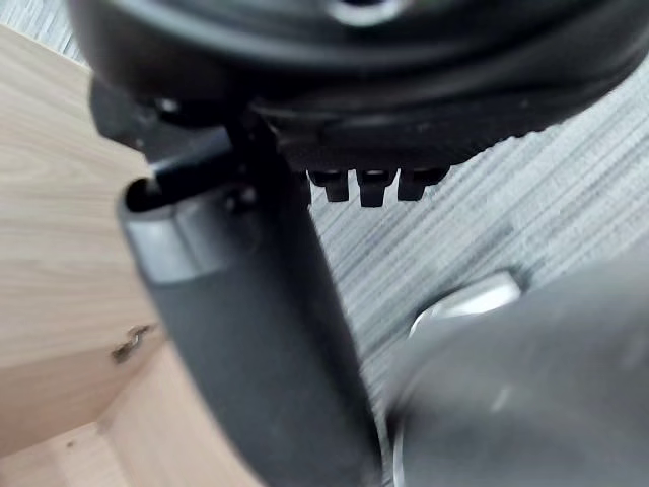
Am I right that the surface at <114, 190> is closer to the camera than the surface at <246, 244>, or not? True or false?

false

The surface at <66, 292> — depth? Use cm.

About 43.5 cm from the camera.

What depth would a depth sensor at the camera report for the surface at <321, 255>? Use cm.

It's roughly 7.1 cm from the lens.

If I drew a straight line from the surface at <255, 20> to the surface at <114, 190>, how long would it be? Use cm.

About 46.3 cm.

